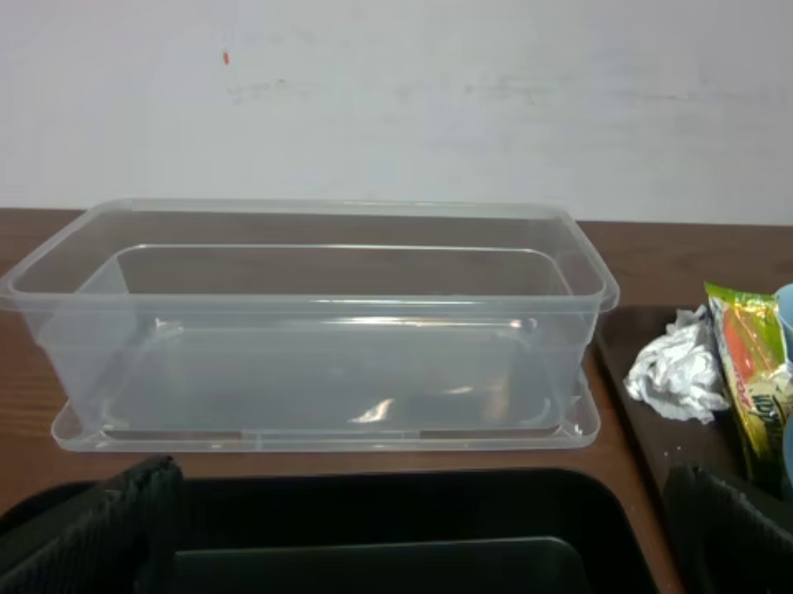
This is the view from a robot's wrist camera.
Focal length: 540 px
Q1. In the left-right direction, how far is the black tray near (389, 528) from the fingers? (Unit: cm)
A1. Just about 1.8 centimeters left.

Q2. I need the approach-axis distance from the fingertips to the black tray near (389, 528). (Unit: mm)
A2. About 115 millimeters, forward only.

